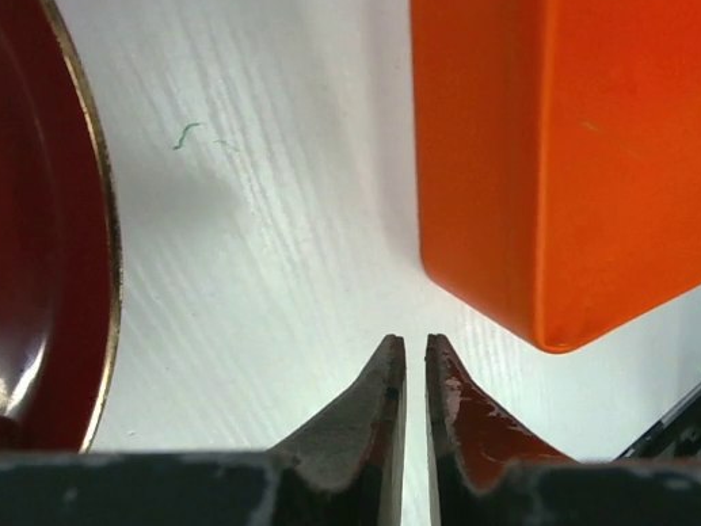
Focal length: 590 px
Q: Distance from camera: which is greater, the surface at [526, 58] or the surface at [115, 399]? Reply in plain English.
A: Given the surface at [526, 58] and the surface at [115, 399], the farther one from the lens is the surface at [115, 399].
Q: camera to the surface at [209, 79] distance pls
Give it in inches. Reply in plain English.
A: The surface at [209, 79] is at a depth of 6.7 inches.
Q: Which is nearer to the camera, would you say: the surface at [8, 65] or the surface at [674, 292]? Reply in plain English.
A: Between the surface at [8, 65] and the surface at [674, 292], the one closer to the camera is the surface at [8, 65].
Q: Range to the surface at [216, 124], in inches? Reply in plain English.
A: Looking through the camera, the surface at [216, 124] is about 6.9 inches away.
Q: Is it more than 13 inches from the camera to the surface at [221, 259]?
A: no
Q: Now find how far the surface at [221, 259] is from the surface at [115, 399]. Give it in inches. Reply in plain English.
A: From the surface at [115, 399] to the surface at [221, 259] it is 2.1 inches.
